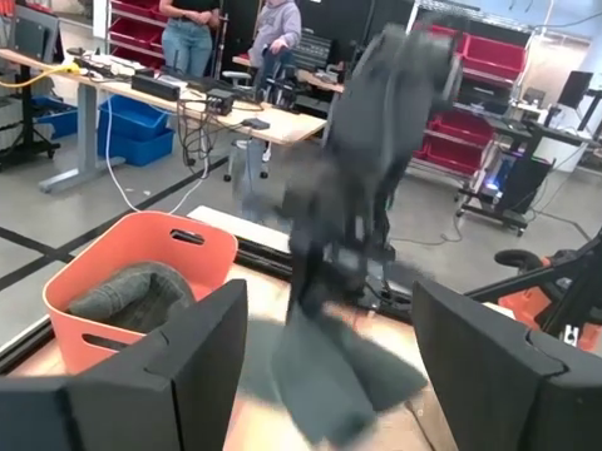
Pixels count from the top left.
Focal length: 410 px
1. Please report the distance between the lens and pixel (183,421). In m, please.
0.06 meters.
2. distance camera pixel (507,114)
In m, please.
4.27 meters.
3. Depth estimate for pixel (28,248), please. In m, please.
2.07 meters.
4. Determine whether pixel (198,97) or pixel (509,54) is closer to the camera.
Pixel (198,97).
